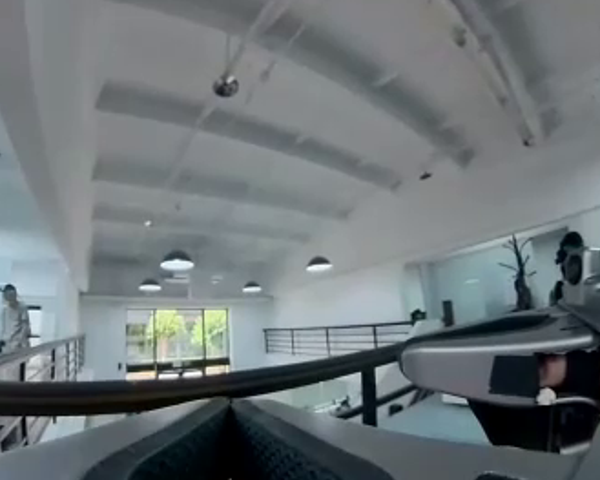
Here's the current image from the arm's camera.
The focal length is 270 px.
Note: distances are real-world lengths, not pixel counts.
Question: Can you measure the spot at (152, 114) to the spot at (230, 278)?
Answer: about 4707 mm

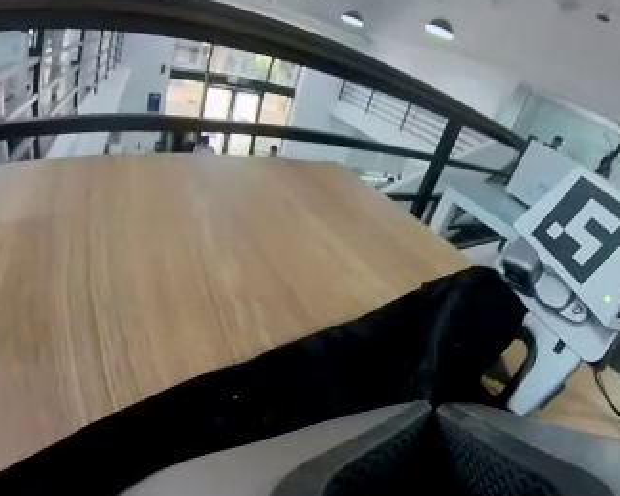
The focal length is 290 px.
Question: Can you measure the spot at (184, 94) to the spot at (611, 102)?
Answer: about 8853 mm

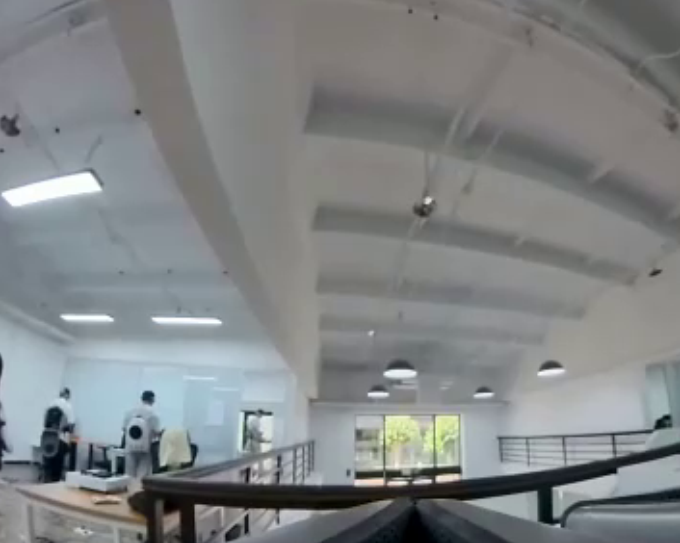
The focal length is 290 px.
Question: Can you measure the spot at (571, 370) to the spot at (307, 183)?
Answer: about 6193 mm

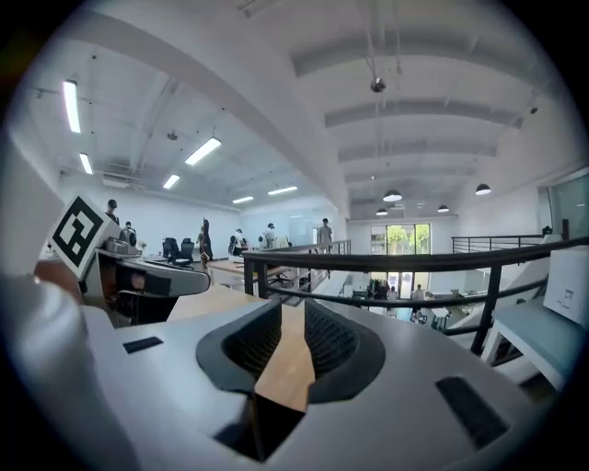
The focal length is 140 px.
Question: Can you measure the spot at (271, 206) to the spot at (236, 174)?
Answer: about 2050 mm

